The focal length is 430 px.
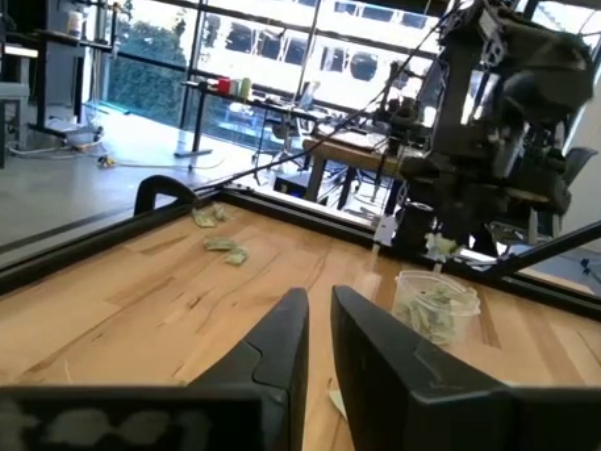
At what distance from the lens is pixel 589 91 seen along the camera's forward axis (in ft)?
1.371

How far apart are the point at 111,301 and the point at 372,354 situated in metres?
0.406

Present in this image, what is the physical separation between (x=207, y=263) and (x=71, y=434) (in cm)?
53.0

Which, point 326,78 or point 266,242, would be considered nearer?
point 266,242

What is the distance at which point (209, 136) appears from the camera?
4.166 meters

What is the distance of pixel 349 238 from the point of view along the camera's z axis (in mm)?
775

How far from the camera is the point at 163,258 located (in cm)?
53.5

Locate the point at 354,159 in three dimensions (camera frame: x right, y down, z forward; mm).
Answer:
(233, -285, 1871)

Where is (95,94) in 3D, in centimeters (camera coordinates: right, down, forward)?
(-211.8, -135.6, 431.3)

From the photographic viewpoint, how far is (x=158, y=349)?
0.371 metres

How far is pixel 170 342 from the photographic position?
0.384 meters

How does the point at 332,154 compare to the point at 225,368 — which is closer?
the point at 225,368

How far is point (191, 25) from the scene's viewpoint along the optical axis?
3.978m

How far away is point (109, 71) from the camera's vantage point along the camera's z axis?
13.965 feet

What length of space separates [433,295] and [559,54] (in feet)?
0.932

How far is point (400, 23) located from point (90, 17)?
2886mm

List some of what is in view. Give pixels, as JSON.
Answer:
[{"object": "sachet", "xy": [441, 247]}]

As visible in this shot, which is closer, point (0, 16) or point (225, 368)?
point (225, 368)
